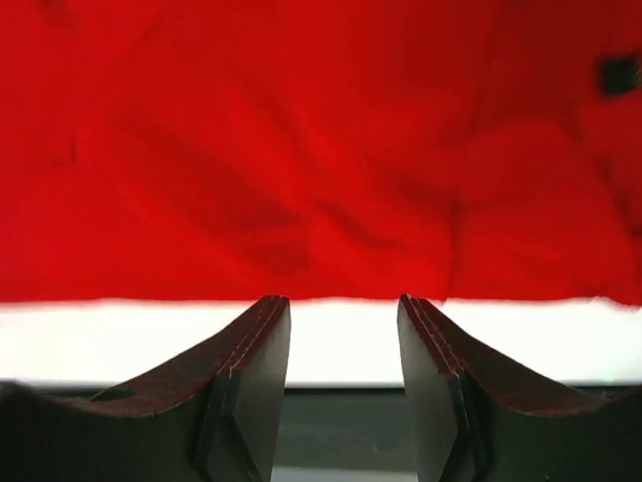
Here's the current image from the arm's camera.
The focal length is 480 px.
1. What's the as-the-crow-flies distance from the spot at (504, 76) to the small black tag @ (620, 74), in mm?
38 mm.
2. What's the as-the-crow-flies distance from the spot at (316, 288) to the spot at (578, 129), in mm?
153 mm.
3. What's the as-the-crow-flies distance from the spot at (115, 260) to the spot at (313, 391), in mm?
168 mm.
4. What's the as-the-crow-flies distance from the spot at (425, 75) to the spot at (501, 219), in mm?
74 mm.
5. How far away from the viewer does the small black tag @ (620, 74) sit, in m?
0.15 m.
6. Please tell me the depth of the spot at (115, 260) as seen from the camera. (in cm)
29 cm.
